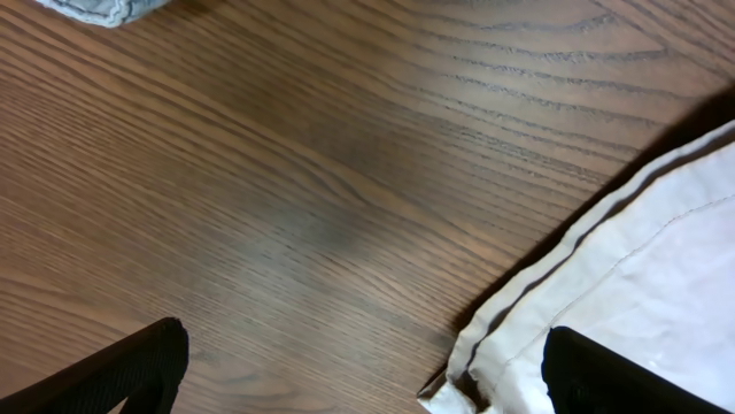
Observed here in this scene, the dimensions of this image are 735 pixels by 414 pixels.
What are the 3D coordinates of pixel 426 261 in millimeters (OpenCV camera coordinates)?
(34, 32, 220)

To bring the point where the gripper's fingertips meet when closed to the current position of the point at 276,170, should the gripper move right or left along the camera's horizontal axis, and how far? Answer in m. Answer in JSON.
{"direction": "left", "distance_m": 0.050}

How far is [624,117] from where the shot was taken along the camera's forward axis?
186mm

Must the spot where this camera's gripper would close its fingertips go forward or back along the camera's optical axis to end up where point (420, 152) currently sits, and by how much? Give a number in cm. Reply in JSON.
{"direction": "forward", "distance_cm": 10.3}

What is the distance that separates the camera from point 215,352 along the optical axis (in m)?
0.25

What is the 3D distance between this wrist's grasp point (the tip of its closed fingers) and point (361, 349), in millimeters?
161

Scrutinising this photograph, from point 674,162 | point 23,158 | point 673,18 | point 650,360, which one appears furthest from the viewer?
point 650,360

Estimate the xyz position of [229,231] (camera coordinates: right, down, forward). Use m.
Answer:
(-0.083, 0.014, 0.221)

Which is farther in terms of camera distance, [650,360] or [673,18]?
[650,360]

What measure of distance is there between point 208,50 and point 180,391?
234 millimetres

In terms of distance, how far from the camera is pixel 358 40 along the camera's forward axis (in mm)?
182

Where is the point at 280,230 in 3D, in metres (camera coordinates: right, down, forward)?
(-0.052, 0.013, 0.219)

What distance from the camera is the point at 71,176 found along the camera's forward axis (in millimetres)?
215

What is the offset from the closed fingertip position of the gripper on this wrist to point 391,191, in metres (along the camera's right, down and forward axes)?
(0.013, -0.043, 0.112)

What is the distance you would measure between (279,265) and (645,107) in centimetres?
21.4

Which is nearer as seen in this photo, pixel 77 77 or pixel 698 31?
pixel 698 31

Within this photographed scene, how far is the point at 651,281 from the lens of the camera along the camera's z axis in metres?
0.21

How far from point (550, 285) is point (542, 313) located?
20 mm

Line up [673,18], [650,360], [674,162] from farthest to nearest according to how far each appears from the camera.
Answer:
[650,360] → [674,162] → [673,18]

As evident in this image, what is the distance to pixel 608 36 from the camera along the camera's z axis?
174 millimetres

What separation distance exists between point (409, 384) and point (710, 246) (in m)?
0.20

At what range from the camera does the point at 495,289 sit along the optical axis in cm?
22.4

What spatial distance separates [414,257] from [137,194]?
0.17 meters

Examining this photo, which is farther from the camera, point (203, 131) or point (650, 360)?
point (650, 360)

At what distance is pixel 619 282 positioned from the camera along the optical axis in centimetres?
21.7

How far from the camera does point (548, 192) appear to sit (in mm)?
202
